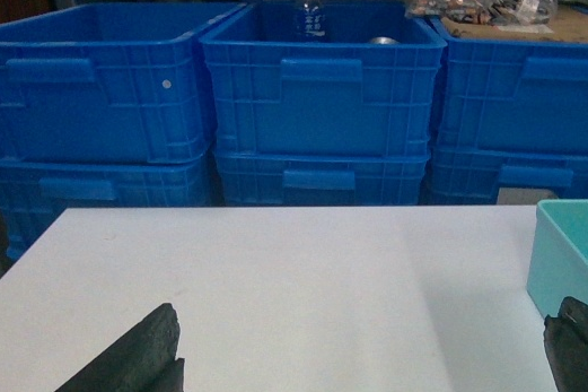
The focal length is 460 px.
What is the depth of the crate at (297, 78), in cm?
59.3
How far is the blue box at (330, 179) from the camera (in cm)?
66.9
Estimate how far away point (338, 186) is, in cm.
64.6
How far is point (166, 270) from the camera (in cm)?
50.5
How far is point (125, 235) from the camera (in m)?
0.561
